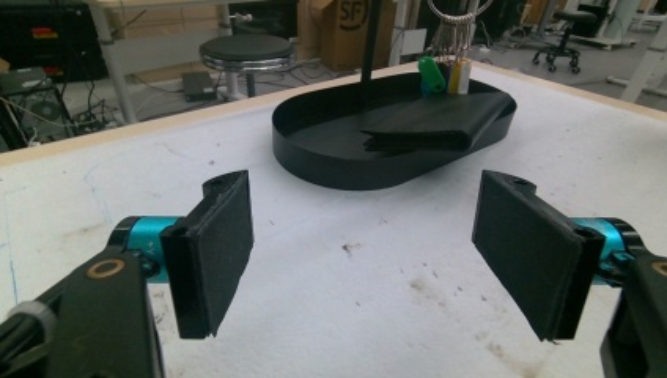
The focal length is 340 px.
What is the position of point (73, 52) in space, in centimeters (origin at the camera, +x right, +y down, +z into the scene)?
(-159.8, -83.6, 207.7)

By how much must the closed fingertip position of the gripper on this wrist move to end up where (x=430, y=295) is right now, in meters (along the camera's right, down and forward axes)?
(0.047, 0.055, 0.087)

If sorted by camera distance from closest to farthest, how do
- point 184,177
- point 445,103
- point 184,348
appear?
1. point 184,348
2. point 184,177
3. point 445,103

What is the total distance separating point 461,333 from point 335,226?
106 millimetres

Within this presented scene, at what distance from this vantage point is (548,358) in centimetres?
17.2

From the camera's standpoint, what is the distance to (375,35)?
1.219 ft

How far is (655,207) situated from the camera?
11.16 inches

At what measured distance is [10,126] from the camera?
1.198 metres

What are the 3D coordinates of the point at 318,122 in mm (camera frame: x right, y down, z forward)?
(-17, -74, 379)

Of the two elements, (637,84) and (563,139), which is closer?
(563,139)

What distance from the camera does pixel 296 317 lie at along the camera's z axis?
185mm

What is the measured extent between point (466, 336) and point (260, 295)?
0.115m

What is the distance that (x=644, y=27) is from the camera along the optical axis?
3954mm

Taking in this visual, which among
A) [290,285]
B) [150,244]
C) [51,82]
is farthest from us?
[51,82]

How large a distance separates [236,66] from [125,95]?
2.667 ft

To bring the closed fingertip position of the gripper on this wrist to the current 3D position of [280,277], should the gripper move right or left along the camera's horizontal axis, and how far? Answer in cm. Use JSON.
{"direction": "left", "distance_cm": 4.1}

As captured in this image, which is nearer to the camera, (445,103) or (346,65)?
(445,103)

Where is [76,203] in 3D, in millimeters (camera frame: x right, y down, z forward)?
(-193, 11, 254)

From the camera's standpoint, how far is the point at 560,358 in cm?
17.2

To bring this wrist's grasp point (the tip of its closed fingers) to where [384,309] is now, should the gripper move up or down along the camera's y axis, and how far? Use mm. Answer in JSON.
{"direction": "down", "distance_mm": 60}

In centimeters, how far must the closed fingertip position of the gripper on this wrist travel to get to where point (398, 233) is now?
13.6

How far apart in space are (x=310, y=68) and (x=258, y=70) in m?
1.689

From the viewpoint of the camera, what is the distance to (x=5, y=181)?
0.898 ft

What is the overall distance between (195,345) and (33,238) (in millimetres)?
148

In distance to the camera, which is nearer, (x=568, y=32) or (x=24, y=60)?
(x=24, y=60)

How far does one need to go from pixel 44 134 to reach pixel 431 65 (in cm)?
152.2

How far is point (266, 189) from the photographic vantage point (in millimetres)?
279
